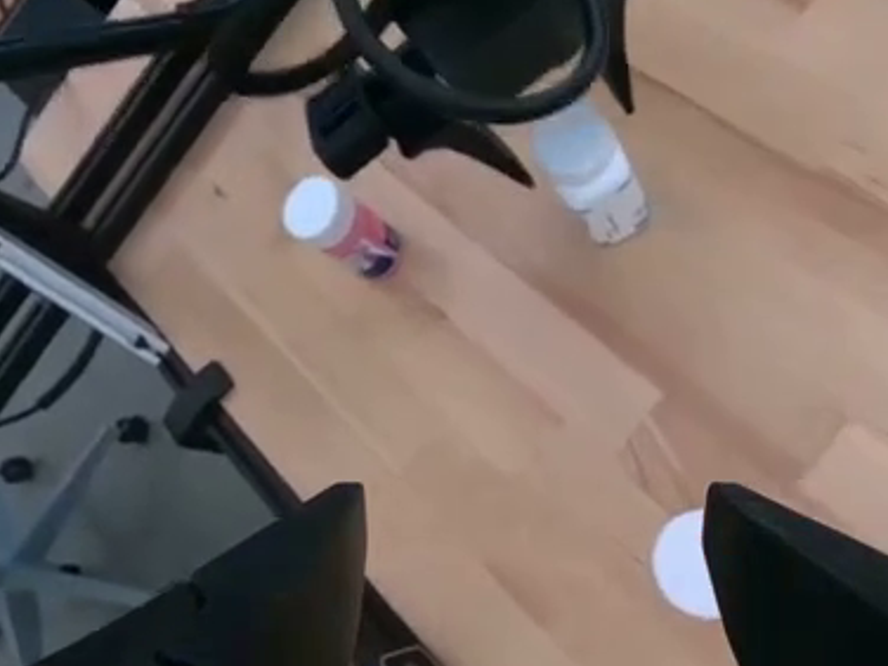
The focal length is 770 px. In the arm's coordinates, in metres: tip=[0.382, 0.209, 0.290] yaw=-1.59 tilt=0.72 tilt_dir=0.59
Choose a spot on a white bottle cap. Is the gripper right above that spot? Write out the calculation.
White bottle cap: pixel (322, 206)
Going straight down, the gripper lands at: (771, 535)
Offset right in the picture ~ -0.215 m
Offset up in the picture ~ 0.181 m
Picture right, in the arm's axes = (cos(yaw), sin(yaw)) = (cos(-1.59), sin(-1.59)) = (-0.019, -1.000)
Picture up, in the arm's axes = (-sin(yaw), cos(yaw)) = (1.000, -0.019)
Move = offset right * picture right + offset up * picture up = -0.215 * (-0.019, -1.000) + 0.181 * (1.000, -0.019) = (0.185, 0.212) m
Target = tip + move = (0.382, 0.209) + (0.185, 0.212) = (0.567, 0.421) m
Length of the move = sqrt(0.185**2 + 0.212**2) = 0.281 m
Lined up (within 0.02 m)? 0.281 >= 0.02, so no
